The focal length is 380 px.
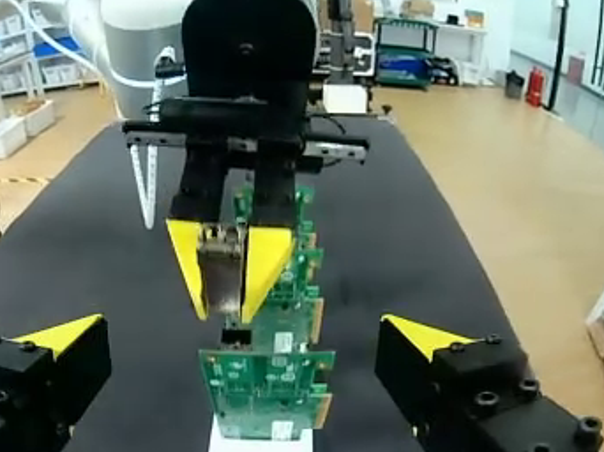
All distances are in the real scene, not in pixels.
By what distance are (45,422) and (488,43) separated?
205.60 inches

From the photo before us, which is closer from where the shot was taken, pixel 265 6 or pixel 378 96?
pixel 265 6

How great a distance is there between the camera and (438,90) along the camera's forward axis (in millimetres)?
3700

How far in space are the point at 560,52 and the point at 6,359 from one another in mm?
4786

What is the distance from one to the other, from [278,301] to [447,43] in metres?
4.74

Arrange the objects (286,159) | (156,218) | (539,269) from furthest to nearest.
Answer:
(539,269) > (156,218) > (286,159)

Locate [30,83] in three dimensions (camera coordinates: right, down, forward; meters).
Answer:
(-3.173, -1.636, 3.312)

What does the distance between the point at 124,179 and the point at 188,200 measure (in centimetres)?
47.1

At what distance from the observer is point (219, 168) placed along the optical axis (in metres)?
0.20

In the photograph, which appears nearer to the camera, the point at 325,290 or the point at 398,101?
the point at 325,290

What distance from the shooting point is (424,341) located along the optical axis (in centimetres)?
9.2

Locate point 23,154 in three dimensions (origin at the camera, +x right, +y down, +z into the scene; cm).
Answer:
(-226.6, -54.6, 240.0)

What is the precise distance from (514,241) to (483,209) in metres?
0.29

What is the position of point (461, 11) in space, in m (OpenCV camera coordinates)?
(2.075, -2.567, 3.766)

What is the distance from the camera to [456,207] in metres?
1.91

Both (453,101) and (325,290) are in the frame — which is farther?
(453,101)

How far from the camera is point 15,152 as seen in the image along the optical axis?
2.44m

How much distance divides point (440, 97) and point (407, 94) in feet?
1.21

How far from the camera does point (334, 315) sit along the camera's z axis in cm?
37.7

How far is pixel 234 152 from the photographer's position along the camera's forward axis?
20.1cm

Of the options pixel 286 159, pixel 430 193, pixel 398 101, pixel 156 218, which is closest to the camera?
pixel 286 159

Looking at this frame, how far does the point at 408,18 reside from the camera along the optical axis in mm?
3773

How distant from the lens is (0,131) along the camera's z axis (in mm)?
2328
